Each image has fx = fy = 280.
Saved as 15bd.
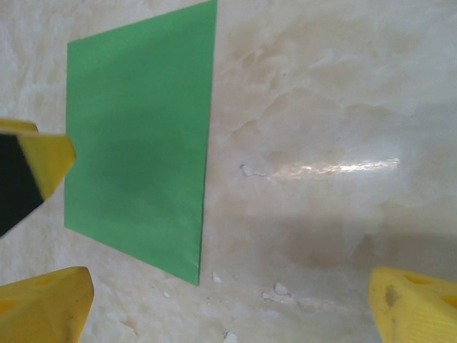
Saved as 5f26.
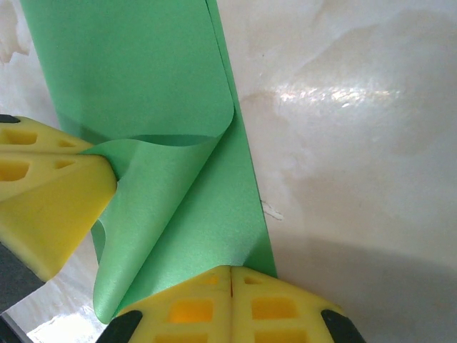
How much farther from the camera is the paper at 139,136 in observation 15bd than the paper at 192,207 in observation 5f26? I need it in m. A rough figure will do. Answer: 0.14 m
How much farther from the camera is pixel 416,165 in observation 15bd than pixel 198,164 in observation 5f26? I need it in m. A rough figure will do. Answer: 0.04 m
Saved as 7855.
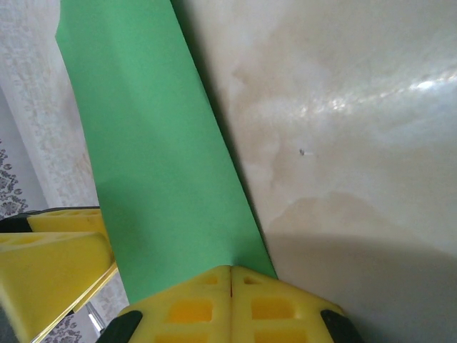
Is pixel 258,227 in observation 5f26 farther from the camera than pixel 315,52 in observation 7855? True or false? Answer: true
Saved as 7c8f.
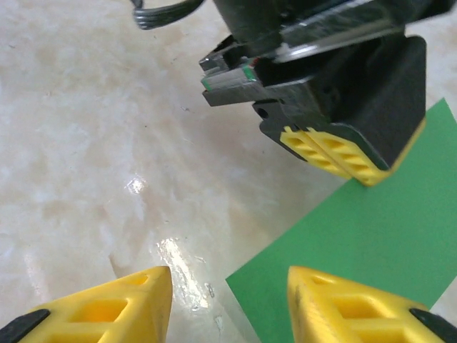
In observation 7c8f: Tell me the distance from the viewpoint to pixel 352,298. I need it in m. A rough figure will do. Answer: 0.07 m
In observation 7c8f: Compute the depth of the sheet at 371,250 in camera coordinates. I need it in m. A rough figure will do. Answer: 0.15 m
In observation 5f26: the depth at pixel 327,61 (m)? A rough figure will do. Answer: 0.06 m
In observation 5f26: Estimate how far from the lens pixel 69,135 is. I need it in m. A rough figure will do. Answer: 0.10 m
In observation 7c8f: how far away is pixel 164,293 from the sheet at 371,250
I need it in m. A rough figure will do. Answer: 0.12 m
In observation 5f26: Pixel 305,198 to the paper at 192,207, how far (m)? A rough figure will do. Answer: 0.04 m
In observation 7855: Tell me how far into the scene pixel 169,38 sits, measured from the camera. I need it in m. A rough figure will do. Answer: 0.07 m
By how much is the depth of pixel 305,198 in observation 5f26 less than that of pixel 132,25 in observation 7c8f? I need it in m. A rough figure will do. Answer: 0.20 m
